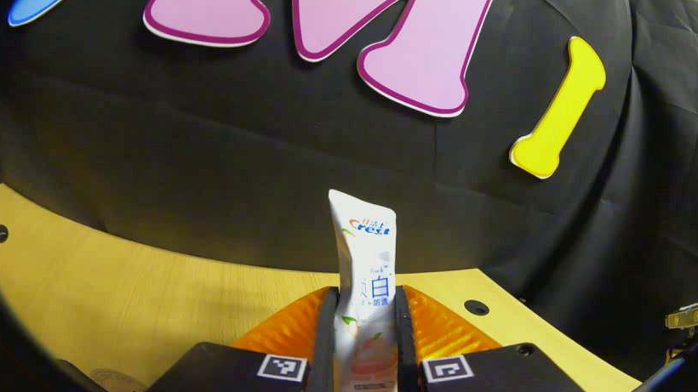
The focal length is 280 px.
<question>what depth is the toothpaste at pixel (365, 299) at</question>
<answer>12.2 centimetres.</answer>
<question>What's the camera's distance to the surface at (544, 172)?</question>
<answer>39.7 centimetres.</answer>
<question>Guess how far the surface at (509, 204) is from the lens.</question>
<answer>41.5 centimetres.</answer>
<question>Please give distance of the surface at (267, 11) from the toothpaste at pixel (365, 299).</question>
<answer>26.0 centimetres.</answer>
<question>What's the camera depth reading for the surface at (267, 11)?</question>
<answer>18.1 centimetres.</answer>
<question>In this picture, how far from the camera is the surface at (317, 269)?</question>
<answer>41.1 centimetres.</answer>
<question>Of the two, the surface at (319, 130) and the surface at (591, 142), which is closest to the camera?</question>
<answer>The surface at (319, 130).</answer>
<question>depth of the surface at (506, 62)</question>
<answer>26.9 centimetres.</answer>
